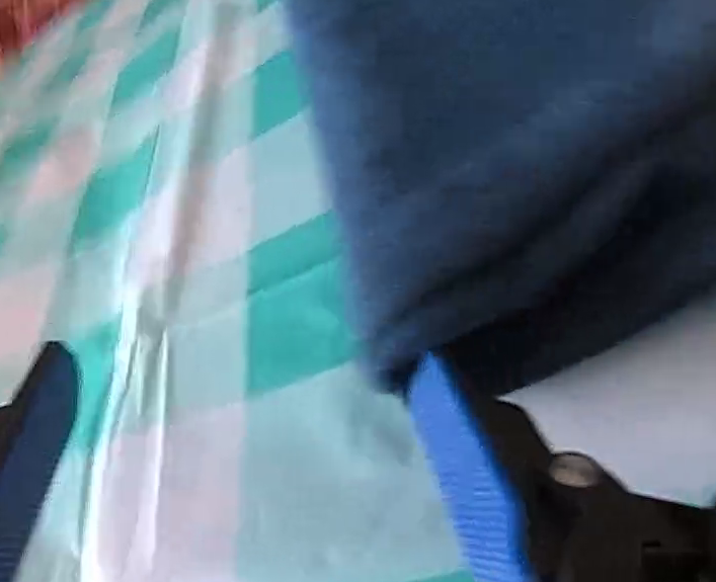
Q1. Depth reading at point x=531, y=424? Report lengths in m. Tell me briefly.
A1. 0.090 m, roughly.

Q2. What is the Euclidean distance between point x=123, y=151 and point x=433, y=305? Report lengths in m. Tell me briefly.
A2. I'd say 0.220 m.

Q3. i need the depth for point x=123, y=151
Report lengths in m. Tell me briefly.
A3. I'd say 0.277 m.

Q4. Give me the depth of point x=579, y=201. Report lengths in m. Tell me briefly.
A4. 0.107 m.

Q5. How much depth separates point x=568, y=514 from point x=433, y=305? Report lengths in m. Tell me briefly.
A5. Around 0.033 m deeper.

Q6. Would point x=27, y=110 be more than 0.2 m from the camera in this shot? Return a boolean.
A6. true

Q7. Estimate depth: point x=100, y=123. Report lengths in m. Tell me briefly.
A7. About 0.316 m from the camera.

